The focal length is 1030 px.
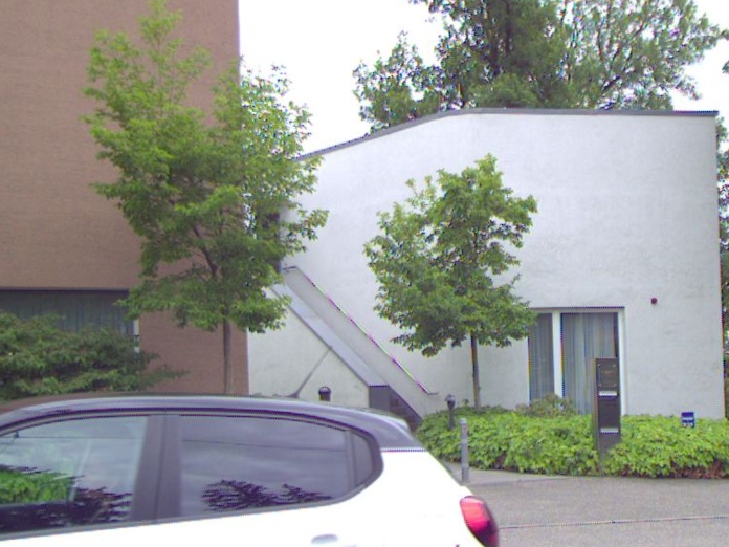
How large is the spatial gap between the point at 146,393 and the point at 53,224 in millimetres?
2757

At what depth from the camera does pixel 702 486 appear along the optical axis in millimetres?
14207

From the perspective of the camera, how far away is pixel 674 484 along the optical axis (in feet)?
46.9

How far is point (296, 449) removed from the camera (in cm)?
406

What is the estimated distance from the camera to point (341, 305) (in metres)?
25.6

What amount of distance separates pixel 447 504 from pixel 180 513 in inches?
42.1

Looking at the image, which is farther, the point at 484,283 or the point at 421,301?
the point at 484,283

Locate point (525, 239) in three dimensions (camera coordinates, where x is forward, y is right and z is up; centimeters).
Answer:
(2292, 355, 69)

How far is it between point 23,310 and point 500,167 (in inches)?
445

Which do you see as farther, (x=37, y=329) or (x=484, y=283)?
(x=484, y=283)

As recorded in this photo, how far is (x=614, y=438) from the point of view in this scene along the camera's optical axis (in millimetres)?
15885

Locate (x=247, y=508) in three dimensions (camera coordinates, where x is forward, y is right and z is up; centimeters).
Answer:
(427, -49, -95)

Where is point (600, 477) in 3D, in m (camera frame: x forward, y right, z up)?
(14.68, 3.41, -2.83)

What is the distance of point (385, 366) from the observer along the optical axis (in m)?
24.3

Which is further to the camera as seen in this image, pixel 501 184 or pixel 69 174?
pixel 501 184

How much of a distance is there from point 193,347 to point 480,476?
12.3 m

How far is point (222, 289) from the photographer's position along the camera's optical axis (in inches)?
543

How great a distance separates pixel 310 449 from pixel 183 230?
12.5m

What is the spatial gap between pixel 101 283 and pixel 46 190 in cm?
153

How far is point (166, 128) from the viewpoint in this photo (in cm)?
1378

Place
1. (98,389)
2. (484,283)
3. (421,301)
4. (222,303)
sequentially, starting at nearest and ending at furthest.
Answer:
(98,389), (222,303), (421,301), (484,283)

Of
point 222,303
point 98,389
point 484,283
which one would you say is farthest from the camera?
point 484,283

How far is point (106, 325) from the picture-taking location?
16.2m
